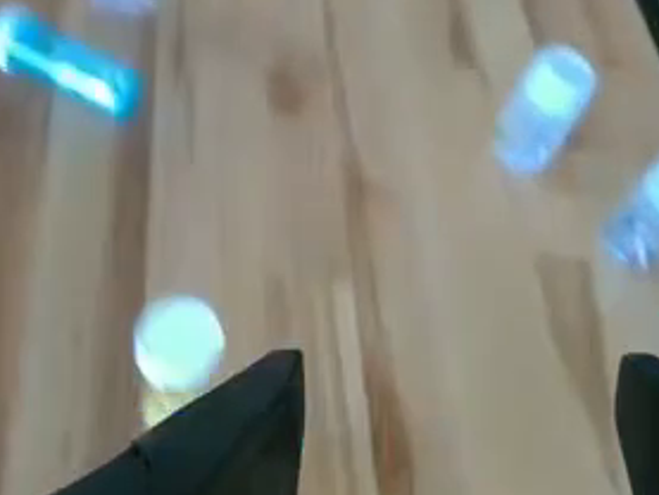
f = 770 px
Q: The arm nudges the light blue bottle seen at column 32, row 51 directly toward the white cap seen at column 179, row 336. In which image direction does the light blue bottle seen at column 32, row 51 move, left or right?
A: Right
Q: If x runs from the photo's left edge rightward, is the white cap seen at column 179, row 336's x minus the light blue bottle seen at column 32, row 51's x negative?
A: No
